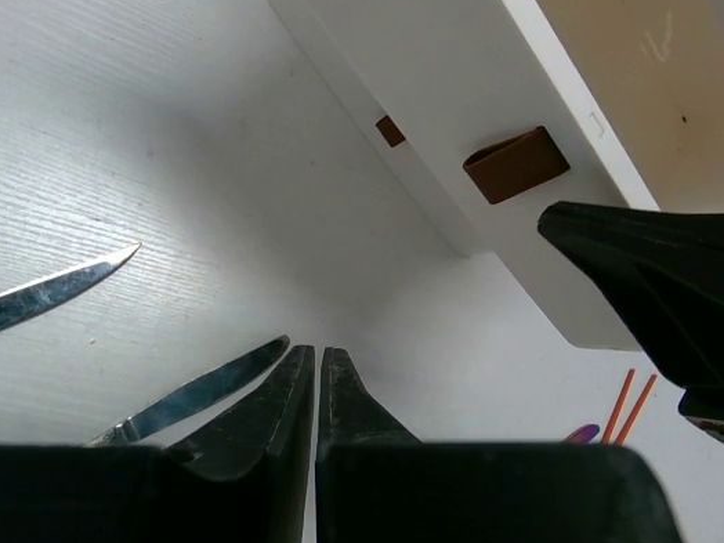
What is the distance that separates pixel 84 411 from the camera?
289mm

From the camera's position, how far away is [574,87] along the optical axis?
189 mm

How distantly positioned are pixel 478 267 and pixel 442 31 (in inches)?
11.92

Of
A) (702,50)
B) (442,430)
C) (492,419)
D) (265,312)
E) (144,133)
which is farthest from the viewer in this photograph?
(492,419)

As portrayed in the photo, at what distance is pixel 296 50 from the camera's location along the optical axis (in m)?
0.393

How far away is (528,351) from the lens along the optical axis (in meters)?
0.499

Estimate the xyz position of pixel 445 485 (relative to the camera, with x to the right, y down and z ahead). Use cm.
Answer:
(0.5, 1.3, 3.3)

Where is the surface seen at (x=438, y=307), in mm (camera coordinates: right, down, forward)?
(62, 30, 443)

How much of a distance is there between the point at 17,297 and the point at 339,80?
10.03 inches

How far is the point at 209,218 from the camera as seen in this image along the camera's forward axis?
34.2cm

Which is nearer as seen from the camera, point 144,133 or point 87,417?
point 87,417

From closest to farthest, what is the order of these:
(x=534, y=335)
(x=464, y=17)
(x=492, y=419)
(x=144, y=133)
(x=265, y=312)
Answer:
(x=464, y=17), (x=144, y=133), (x=265, y=312), (x=492, y=419), (x=534, y=335)

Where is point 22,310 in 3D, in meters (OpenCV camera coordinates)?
(-0.180, 0.020, 0.278)

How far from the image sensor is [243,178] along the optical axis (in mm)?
359

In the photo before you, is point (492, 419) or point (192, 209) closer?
point (192, 209)

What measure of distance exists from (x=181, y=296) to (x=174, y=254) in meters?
0.026

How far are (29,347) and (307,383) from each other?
23.2 cm

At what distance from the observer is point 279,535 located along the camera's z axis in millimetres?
64

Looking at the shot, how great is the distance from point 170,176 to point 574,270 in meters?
0.236

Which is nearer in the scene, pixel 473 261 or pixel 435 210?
pixel 435 210

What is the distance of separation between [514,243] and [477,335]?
8.97 inches

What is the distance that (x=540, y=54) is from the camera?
0.181 metres

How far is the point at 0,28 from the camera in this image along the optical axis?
288 millimetres
